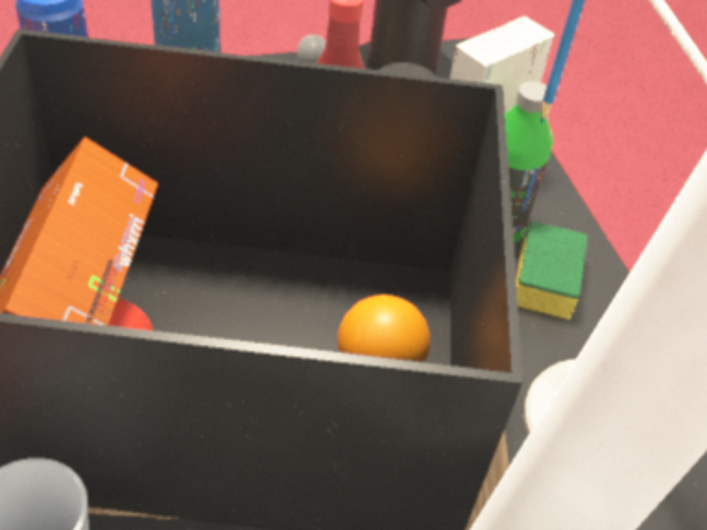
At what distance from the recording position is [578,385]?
0.33 metres

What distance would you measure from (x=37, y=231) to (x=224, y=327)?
0.21m

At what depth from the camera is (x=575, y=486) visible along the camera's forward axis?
0.34m

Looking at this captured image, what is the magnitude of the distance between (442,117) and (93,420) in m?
0.37

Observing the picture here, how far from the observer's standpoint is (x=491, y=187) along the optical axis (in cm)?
67.6

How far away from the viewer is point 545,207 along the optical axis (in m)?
0.96

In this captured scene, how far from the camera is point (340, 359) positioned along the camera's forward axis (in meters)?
0.51

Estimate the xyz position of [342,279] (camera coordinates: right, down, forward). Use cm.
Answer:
(-1.1, 1.4, 85.2)

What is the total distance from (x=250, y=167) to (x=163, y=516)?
313 mm

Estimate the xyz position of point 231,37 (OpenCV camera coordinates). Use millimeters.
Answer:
(-316, -588, 2280)

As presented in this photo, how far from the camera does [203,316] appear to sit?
0.81 meters

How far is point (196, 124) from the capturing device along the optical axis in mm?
766

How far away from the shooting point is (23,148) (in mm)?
743

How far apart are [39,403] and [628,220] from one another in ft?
5.20
